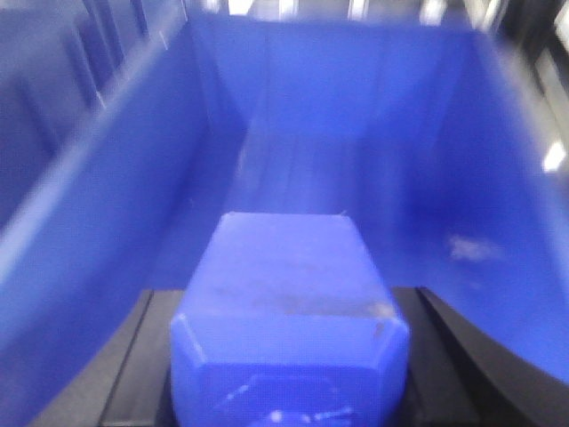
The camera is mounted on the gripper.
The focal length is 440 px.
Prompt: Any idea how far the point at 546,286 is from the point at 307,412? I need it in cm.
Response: Approx. 26.5 cm

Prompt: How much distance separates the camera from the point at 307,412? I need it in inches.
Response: Approx. 2.9 in

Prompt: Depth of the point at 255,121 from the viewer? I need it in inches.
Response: Approx. 23.5 in

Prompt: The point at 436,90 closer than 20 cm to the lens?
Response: No

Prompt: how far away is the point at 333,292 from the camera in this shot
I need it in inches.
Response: Approx. 3.2 in

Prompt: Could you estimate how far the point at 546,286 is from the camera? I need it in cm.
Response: Approx. 28.1 cm

